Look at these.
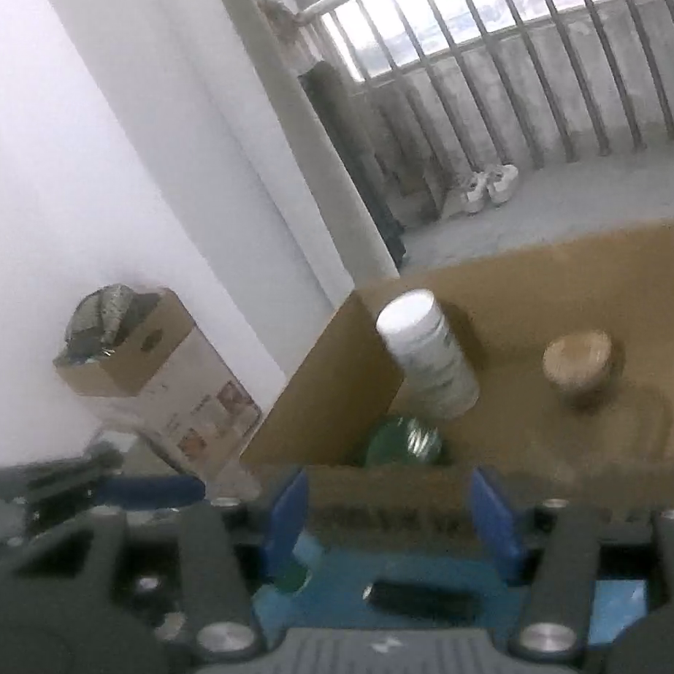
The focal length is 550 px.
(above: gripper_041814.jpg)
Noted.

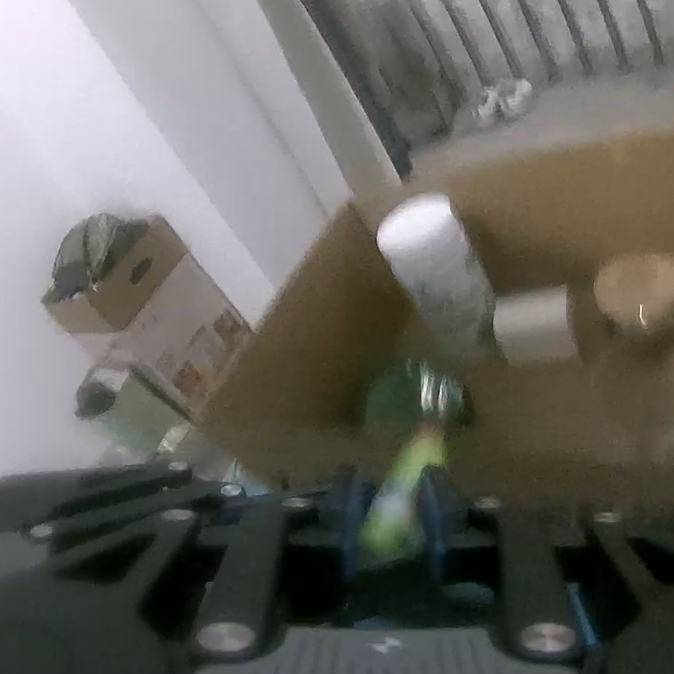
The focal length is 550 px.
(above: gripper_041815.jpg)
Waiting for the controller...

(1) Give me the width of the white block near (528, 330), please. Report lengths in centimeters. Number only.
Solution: 5.2
